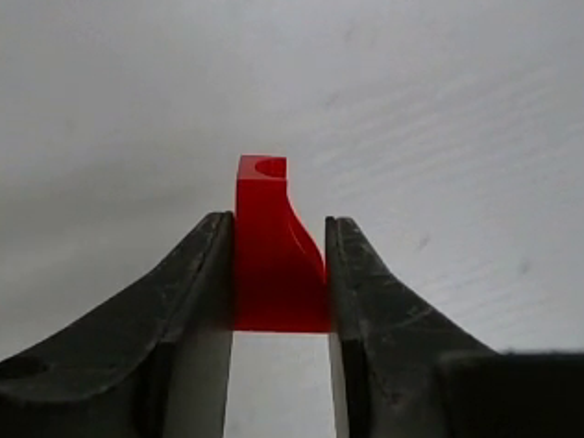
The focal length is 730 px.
The spot at pixel x=154, y=392 appears at a camera distance of 7.6 cm.
The estimated depth of the spot at pixel x=318, y=289 from the camera is 14.4 cm.
Relative to the spot at pixel x=15, y=413, the spot at pixel x=453, y=281 is further back by 18.6 cm.
The spot at pixel x=115, y=196 appears at a camera distance of 21.4 cm.
The spot at pixel x=379, y=170 sits 22.0 cm from the camera.
